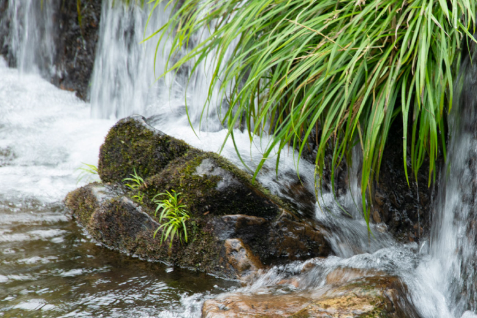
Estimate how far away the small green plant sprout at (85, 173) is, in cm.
1168.7
